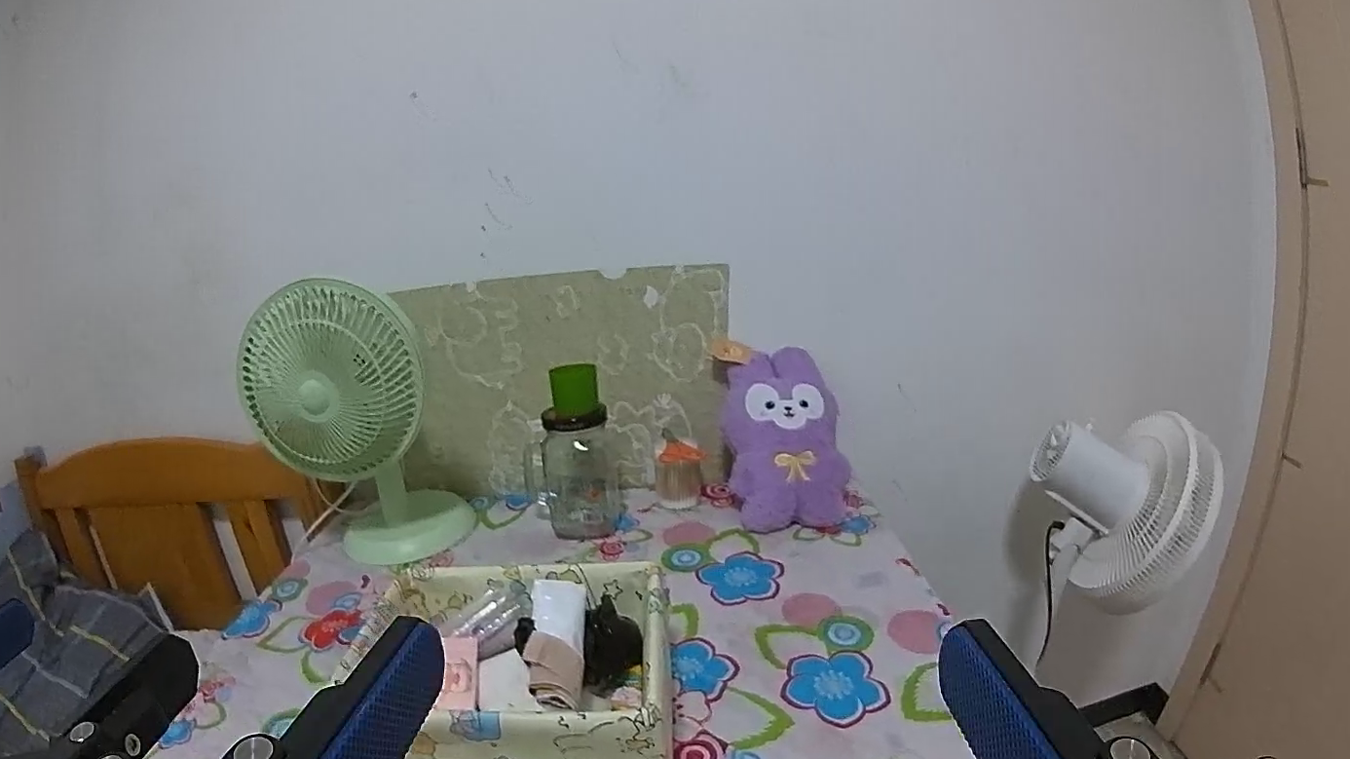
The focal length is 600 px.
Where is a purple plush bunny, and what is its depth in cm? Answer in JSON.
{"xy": [778, 415], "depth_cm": 66.2}
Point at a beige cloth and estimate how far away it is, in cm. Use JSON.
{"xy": [556, 666], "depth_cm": 29.4}
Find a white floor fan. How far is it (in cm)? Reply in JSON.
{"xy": [1141, 499], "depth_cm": 61.0}
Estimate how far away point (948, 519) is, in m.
0.836
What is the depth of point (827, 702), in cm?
39.7
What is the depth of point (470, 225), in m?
0.667
